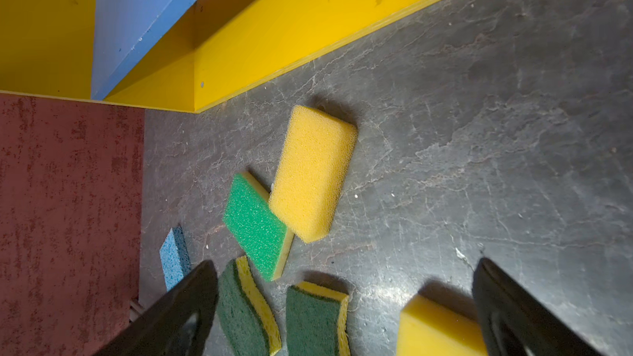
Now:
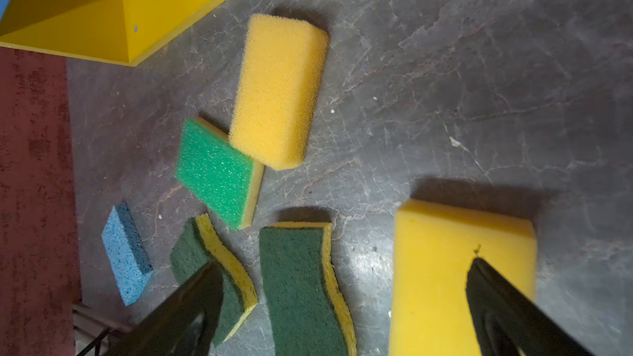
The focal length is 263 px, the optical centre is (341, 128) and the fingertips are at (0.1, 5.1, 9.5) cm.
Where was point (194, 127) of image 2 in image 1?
[241, 183]
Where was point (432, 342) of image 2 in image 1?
out of view
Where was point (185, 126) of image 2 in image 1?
[234, 179]
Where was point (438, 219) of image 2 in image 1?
[436, 331]
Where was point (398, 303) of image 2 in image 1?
out of view
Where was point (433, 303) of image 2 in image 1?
out of view
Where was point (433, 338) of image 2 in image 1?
out of view
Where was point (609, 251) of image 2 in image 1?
out of view
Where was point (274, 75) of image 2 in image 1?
[308, 160]
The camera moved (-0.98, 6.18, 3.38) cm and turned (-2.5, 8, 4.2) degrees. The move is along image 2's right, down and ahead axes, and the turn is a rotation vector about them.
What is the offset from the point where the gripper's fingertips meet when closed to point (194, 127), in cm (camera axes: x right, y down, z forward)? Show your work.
In image 1: (241, 183)
Lens distortion: small, but non-square pixels can throw off triangulation
Estimated depth ≈ 28.2 cm
Right of the camera = (x − centre x) × depth ÷ focal length = (194 − 341) × 28.2 ÷ 263 = -15.8 cm
Down from the camera = (y − centre y) × depth ÷ focal length = (127 − 128) × 28.2 ÷ 263 = -0.1 cm
From the fingertips = (right, down, depth) − fingertips = (-15.8, -0.1, 28.2) − (0.1, 5.1, 9.5) = (-15.9, -5.2, 18.7) cm
Would closing now pinch that exact spot? no
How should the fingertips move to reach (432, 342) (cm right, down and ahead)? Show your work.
In image 1: out of view, so can't triangulate
Estimated depth ≈ 14.7 cm
Right of the camera ≈ 5.2 cm
Down from the camera ≈ 11.2 cm
From the fingertips = (right, down, depth) − fingertips = (5.2, 11.2, 14.7) − (0.1, 5.1, 9.5) = (5.1, 6.1, 5.2) cm
Would closing now pinch that exact spot? no
